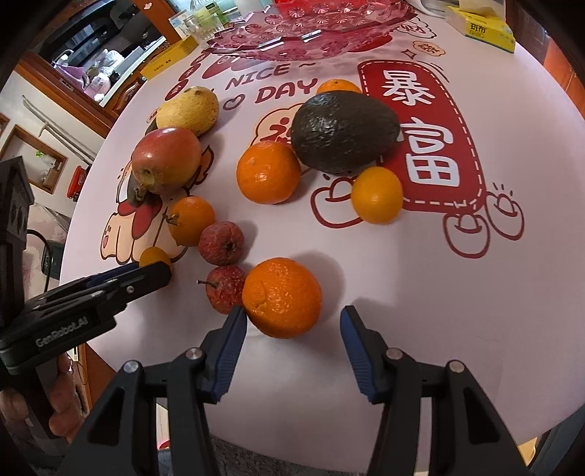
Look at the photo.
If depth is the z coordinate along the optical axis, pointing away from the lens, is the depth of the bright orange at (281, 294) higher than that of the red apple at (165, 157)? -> no
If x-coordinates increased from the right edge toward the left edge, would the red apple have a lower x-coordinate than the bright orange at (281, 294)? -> no
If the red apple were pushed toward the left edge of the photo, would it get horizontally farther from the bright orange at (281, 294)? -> yes
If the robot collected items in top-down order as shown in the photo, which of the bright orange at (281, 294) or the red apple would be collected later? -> the bright orange
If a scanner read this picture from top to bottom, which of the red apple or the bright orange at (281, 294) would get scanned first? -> the red apple
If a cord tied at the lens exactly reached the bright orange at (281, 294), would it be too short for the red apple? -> yes
